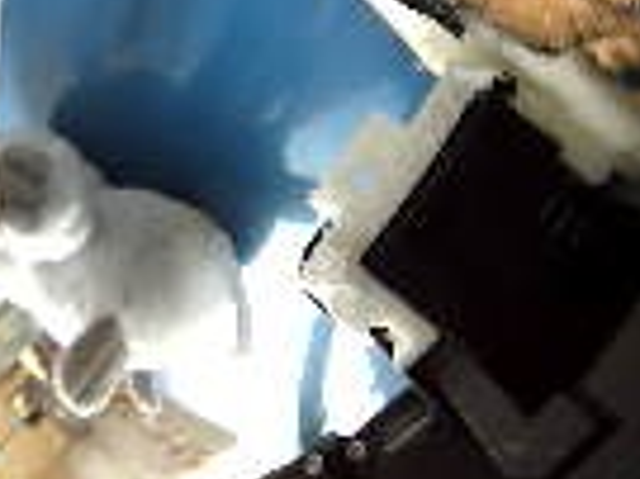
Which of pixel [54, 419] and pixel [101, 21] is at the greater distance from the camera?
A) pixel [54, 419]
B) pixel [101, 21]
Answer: A) pixel [54, 419]
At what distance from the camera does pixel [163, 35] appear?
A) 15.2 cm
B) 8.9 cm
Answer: B) 8.9 cm
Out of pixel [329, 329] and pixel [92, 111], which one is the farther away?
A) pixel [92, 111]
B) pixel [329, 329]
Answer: B) pixel [329, 329]
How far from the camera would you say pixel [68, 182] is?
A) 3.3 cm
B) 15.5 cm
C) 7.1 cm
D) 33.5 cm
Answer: C) 7.1 cm
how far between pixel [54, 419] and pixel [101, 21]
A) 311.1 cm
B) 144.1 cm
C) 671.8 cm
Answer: C) 671.8 cm
